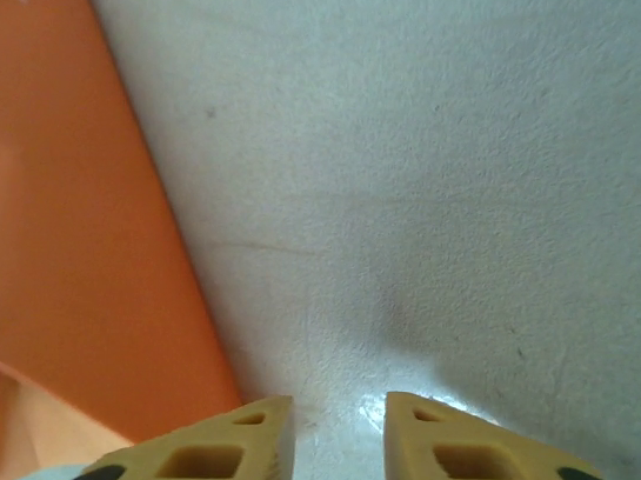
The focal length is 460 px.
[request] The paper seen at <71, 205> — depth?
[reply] Approximately 0.121 metres.
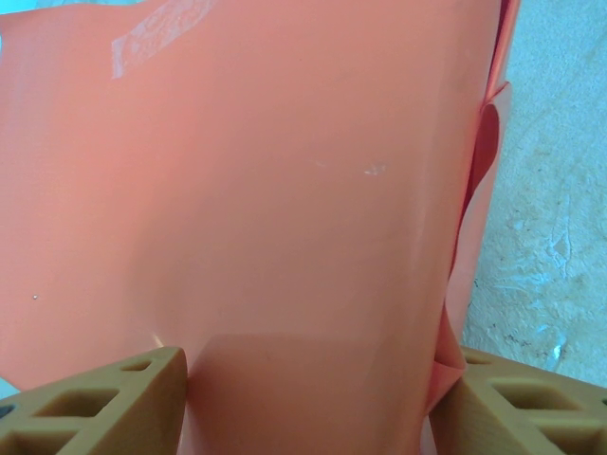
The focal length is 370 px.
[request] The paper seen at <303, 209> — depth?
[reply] Approximately 0.087 metres.
